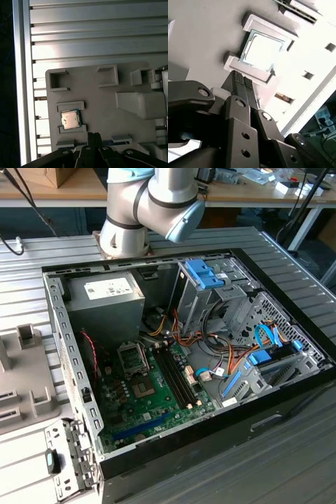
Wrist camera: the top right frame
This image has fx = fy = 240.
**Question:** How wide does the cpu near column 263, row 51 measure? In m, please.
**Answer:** 0.037 m

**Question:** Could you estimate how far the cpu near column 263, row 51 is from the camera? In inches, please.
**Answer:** 10.1 in

